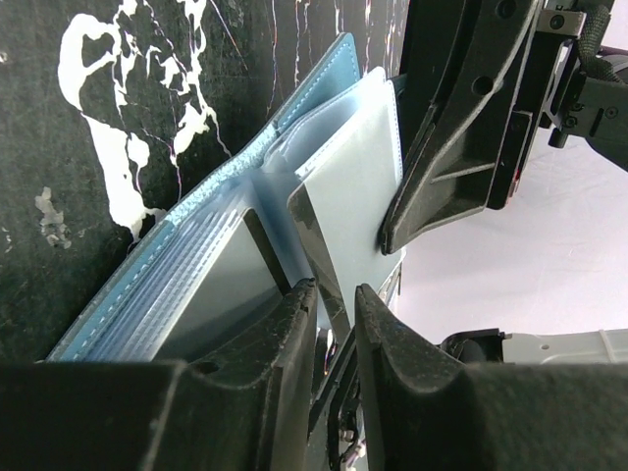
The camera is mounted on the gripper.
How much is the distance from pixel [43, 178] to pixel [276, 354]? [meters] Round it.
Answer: 0.06
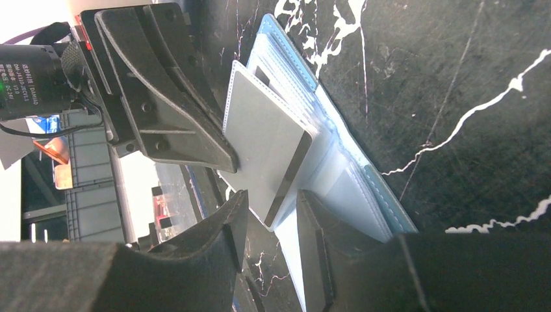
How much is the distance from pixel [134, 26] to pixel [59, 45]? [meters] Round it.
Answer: 0.10
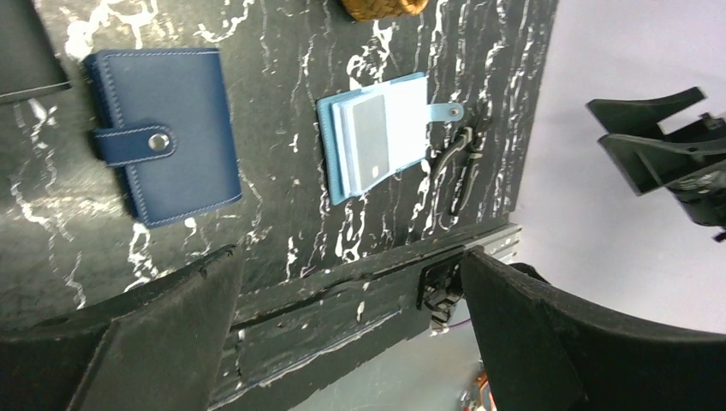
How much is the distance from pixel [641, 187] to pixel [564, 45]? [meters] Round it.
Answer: 0.42
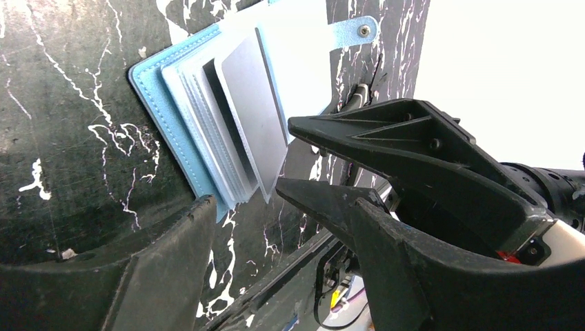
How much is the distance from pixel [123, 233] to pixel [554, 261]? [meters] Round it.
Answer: 0.19
